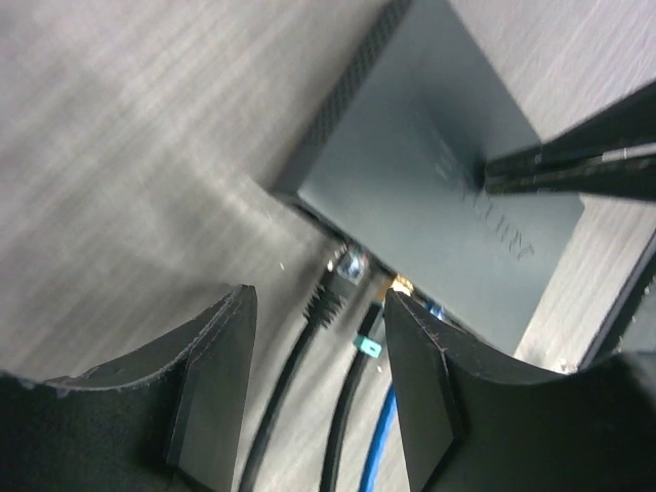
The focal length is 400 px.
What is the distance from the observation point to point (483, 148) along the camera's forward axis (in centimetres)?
17.9

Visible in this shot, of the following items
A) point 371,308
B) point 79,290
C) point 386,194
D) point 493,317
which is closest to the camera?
point 79,290

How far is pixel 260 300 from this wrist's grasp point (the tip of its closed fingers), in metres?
0.027

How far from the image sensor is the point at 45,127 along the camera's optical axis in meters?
0.117

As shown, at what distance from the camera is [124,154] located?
5.06 inches

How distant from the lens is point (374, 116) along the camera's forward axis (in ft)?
0.480

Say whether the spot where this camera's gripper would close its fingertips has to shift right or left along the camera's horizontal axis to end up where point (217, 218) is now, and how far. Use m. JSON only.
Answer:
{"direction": "left", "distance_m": 0.037}

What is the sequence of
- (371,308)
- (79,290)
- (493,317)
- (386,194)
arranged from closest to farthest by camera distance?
(79,290) → (386,194) → (371,308) → (493,317)

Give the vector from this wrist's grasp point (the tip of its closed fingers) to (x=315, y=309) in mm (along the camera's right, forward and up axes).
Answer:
(-2, 10, -6)

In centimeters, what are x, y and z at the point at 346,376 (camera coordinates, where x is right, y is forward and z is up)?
(0.8, 17.1, -5.5)

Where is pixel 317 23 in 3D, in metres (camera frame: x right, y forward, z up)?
(-0.005, 0.155, 0.088)

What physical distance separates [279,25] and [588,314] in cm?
30.1

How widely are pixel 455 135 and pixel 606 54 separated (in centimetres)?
18.1

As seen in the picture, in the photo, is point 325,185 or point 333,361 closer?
point 325,185

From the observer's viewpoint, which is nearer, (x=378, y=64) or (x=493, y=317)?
(x=378, y=64)

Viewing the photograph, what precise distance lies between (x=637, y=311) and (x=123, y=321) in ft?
1.319

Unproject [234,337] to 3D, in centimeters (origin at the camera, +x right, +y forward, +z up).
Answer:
(-2.7, 11.5, -2.6)

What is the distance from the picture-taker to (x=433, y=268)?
174 mm

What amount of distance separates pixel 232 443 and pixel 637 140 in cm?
15.2

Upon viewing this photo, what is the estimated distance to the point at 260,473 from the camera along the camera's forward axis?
174mm

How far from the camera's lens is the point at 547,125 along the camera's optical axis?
0.242 meters

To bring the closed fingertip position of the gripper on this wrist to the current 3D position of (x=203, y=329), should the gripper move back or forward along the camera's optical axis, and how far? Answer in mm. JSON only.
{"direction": "back", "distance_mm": 49}

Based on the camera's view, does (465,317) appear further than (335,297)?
Yes

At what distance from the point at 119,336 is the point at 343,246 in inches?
3.48

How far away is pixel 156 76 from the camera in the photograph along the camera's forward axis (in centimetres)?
13.0

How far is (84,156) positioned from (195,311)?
63 millimetres

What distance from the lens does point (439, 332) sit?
3.89 inches
